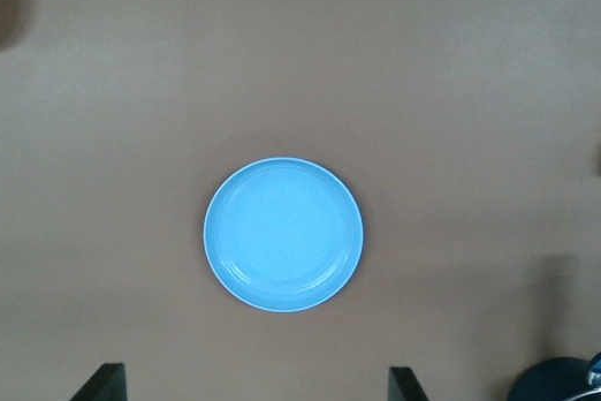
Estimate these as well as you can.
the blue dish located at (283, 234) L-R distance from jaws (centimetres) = right by 0.6
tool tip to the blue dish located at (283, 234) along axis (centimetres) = 41.0
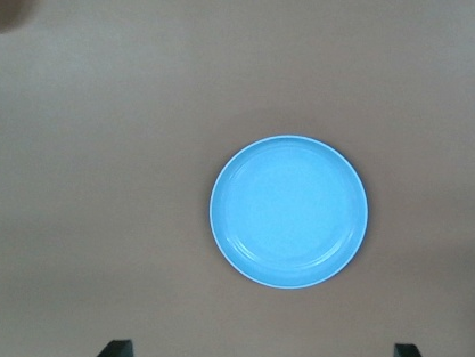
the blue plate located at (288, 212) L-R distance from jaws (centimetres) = right by 0.4
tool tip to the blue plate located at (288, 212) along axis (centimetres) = 41.0
